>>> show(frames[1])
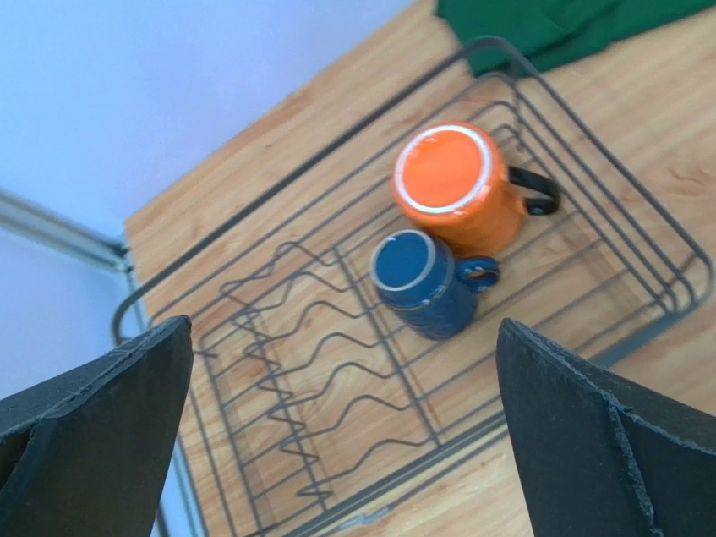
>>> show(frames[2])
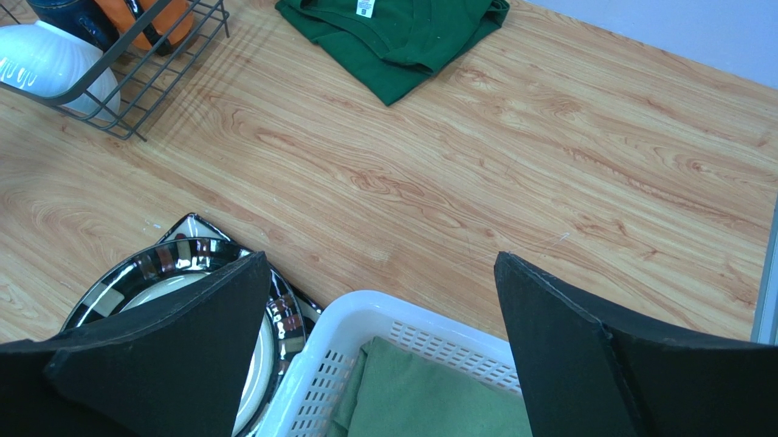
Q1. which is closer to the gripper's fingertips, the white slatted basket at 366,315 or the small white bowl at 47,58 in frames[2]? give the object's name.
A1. The white slatted basket.

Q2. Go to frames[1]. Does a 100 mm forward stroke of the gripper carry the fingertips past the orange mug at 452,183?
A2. No.

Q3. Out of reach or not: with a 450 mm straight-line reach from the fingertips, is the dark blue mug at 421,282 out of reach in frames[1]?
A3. No.

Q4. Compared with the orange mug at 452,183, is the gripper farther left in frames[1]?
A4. Yes.

